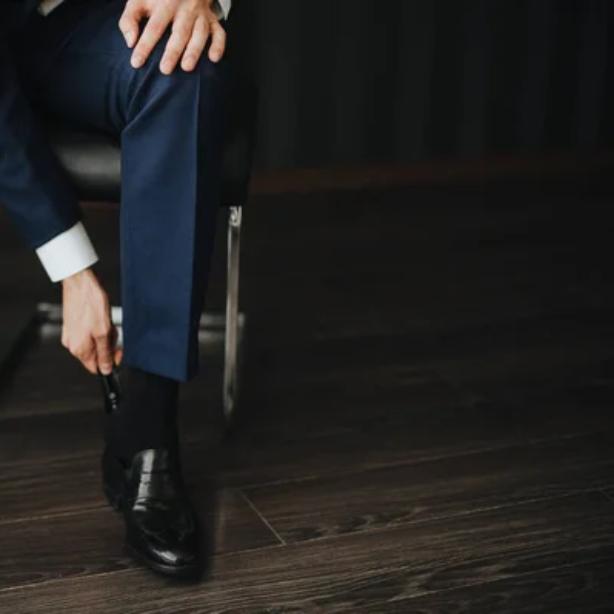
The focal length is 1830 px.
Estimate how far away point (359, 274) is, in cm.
359.2
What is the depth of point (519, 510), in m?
2.528
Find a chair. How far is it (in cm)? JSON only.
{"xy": [96, 186], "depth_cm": 256.0}
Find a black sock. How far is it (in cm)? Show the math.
Pixel: (145, 414)
Edges: (131, 457), (153, 374)
Size in pixels = √((153 - 131)² + (457 - 374)²) = 86 px
Actual size ≈ 11.6 cm
Depth = focal length · actual size / size in pixels = 1830 · 11.6 / 86 = 246.8 cm
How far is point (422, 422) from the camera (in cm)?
282.1
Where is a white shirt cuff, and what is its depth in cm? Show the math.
Pixel: (66, 253)
Edges: (43, 268), (90, 239)
Size in pixels = √((90 - 43)² + (268 - 239)²) = 55 px
Actual size ≈ 7.3 cm
Depth = focal length · actual size / size in pixels = 1830 · 7.3 / 55 = 242.9 cm
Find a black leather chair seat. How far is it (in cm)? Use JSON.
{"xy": [103, 160], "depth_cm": 255.1}
